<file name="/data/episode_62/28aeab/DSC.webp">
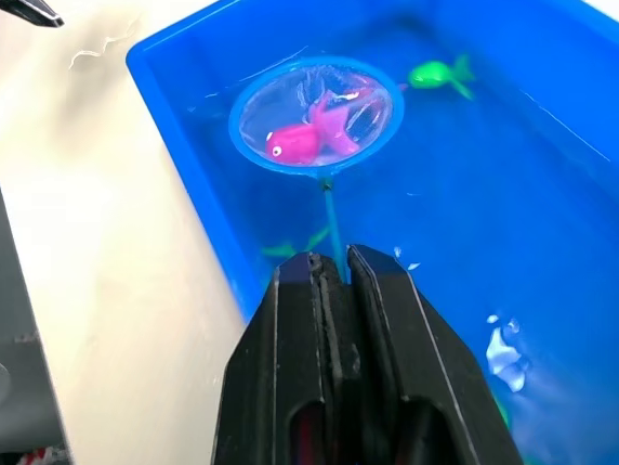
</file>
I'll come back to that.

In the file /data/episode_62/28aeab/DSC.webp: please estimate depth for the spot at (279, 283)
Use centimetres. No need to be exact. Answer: 7
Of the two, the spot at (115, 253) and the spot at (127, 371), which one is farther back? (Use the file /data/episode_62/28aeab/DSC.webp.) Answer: spot at (115, 253)
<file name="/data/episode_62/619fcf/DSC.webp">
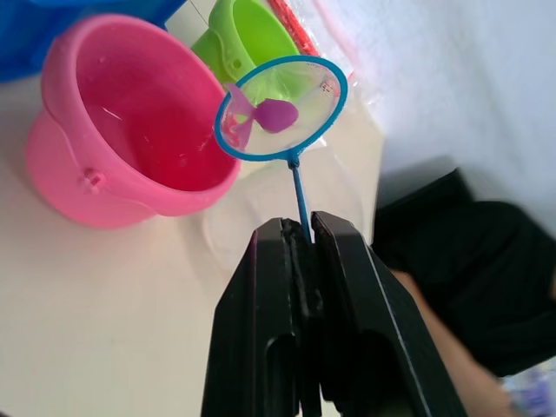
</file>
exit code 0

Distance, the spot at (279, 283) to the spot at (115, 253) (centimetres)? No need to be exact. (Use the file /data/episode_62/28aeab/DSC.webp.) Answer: 23
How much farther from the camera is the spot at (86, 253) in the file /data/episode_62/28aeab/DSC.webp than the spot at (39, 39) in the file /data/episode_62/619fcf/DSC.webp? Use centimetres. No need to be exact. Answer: 8
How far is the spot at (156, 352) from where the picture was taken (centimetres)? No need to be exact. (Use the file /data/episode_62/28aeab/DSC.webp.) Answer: 23
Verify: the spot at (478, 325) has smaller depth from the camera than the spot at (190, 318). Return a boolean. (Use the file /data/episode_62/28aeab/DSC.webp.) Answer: True
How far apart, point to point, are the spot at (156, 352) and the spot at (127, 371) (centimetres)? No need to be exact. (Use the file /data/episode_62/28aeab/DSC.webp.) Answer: 2
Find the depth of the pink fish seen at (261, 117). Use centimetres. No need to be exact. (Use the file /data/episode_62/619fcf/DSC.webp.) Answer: 19
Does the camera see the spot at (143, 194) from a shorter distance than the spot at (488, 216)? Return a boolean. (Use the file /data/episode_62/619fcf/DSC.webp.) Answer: True
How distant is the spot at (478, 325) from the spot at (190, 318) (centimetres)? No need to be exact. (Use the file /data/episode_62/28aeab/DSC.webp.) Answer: 15
